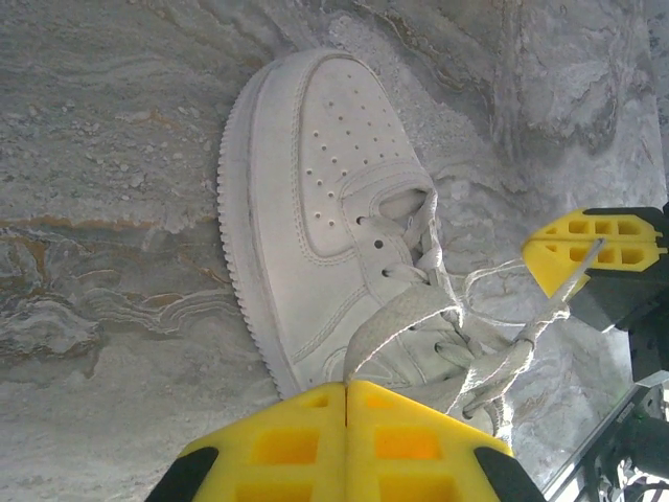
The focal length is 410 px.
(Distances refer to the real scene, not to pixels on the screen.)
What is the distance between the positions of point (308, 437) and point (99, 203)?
0.154 metres

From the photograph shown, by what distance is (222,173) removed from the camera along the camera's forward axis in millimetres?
200

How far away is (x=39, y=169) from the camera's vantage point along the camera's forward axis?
6.49 inches

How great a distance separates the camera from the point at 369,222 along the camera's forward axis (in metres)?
0.177

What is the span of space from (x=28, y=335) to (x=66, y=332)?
0.013 m

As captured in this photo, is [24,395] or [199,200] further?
[199,200]

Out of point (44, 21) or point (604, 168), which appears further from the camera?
point (604, 168)

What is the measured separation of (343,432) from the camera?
0.223 feet

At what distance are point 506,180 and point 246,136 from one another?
24.8 cm

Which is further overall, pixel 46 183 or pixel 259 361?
pixel 259 361

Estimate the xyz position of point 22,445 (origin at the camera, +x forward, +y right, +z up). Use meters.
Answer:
(0.160, -0.125, -0.076)

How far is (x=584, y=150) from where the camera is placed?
43.4 centimetres

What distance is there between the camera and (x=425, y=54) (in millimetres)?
296

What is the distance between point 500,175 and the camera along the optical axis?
0.346 m

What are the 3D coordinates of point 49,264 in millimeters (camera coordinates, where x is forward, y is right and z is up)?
(166, -119, -5)

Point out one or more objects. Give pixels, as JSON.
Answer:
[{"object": "laces", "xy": [402, 315]}]

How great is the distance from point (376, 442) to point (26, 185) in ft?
0.562

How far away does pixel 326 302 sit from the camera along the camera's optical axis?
0.183m
